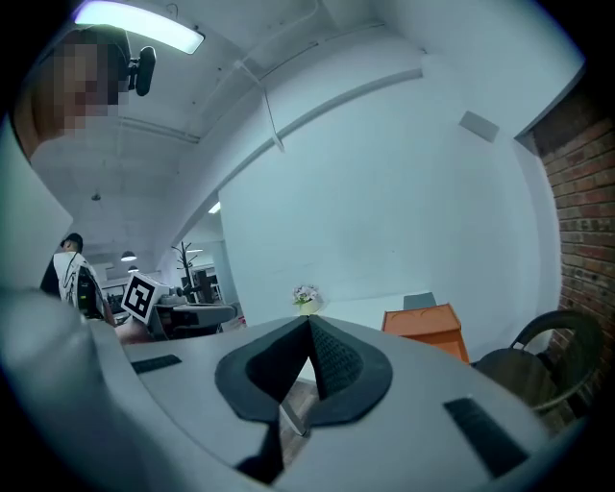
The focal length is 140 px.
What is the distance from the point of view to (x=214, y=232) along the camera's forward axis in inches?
161.71

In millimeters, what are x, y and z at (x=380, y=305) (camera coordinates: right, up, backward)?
(387, -332, -723)

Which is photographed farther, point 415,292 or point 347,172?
point 347,172

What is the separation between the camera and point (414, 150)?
652 mm

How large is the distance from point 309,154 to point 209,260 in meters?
5.023

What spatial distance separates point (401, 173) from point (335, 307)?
2.945 feet

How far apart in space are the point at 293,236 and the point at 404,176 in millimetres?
837

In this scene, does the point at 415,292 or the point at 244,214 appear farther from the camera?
the point at 244,214

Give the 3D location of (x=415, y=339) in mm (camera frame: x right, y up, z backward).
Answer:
(310, -279, -325)

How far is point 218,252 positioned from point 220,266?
503 millimetres

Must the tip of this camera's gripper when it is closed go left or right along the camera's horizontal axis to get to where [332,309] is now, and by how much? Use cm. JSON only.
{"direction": "right", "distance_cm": 14.2}

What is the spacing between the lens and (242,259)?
4.671 feet

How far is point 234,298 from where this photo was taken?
458.3cm

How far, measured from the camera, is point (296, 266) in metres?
1.096

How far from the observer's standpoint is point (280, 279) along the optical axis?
118.8 cm

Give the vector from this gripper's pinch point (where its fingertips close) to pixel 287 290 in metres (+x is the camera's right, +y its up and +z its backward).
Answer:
(-0.175, -0.324, -1.050)

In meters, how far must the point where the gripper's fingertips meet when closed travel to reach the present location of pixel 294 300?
0.814

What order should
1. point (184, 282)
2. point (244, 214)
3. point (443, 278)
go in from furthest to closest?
point (184, 282)
point (244, 214)
point (443, 278)

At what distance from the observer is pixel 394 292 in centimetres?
77.4

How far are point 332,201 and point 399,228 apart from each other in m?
0.448

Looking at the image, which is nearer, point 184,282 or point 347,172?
point 347,172

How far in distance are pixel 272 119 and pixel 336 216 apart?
42.35 inches

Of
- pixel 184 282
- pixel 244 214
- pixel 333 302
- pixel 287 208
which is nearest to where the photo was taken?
pixel 333 302

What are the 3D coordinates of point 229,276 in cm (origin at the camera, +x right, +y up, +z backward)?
(-283.1, -110.0, -465.8)

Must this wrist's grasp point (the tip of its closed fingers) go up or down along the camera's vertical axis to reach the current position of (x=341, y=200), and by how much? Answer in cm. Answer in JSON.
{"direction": "up", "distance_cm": 33.9}

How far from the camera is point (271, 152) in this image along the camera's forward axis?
1143 mm

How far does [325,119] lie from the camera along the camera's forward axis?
34.97 inches
